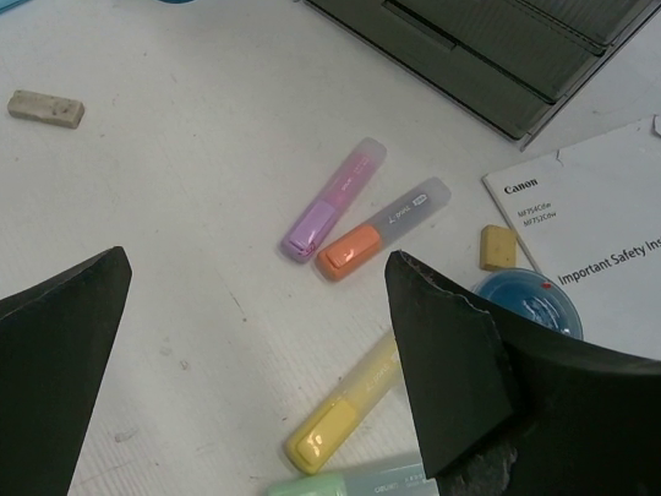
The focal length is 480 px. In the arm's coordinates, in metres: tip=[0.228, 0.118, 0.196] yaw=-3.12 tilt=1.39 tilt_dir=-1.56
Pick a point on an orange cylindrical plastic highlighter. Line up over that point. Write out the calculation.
Orange cylindrical plastic highlighter: pixel (381, 229)
Spot straight below the gripper: (240, 369)
Offset right in the picture ~ 0.097 m
Offset up in the picture ~ 0.098 m
Picture right, in the arm's axes = (cos(yaw), sin(yaw)) = (cos(-3.12), sin(-3.12)) = (-1.000, -0.022)
Picture up, in the arm's axes = (-sin(yaw), cos(yaw)) = (0.022, -1.000)
Move = offset right * picture right + offset up * picture up = 0.097 * (-1.000, -0.022) + 0.098 * (0.022, -1.000) = (-0.095, -0.100) m
New position = tip + move = (0.228, 0.118) + (-0.095, -0.100) = (0.133, 0.018) m
Distance to move = sqrt((-0.095)**2 + (-0.100)**2) = 0.138 m
Lined up to begin with (within 0.02 m)? 0.138 >= 0.02, so no
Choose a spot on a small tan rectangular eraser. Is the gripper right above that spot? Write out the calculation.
Small tan rectangular eraser: pixel (45, 108)
Spot straight below the gripper: (240, 369)
Offset right in the picture ~ -0.162 m
Offset up in the picture ~ 0.190 m
Picture right, in the arm's axes = (cos(yaw), sin(yaw)) = (cos(-3.12), sin(-3.12)) = (-1.000, -0.022)
Picture up, in the arm's axes = (-sin(yaw), cos(yaw)) = (0.022, -1.000)
Move = offset right * picture right + offset up * picture up = -0.162 * (-1.000, -0.022) + 0.190 * (0.022, -1.000) = (0.166, -0.186) m
New position = tip + move = (0.228, 0.118) + (0.166, -0.186) = (0.394, -0.068) m
Distance to move = sqrt(0.166**2 + (-0.186)**2) = 0.249 m
Lined up (within 0.02 m)? 0.249 >= 0.02, so no
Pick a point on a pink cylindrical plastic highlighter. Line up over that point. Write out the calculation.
Pink cylindrical plastic highlighter: pixel (334, 201)
Spot straight below the gripper: (240, 369)
Offset right in the picture ~ 0.063 m
Offset up in the picture ~ 0.118 m
Picture right, in the arm's axes = (cos(yaw), sin(yaw)) = (cos(-3.12), sin(-3.12)) = (-1.000, -0.022)
Picture up, in the arm's axes = (-sin(yaw), cos(yaw)) = (0.022, -1.000)
Move = offset right * picture right + offset up * picture up = 0.063 * (-1.000, -0.022) + 0.118 * (0.022, -1.000) = (-0.060, -0.119) m
New position = tip + move = (0.228, 0.118) + (-0.060, -0.119) = (0.168, -0.001) m
Distance to move = sqrt((-0.060)**2 + (-0.119)**2) = 0.133 m
Lined up to begin with (within 0.02 m)? 0.133 >= 0.02, so no
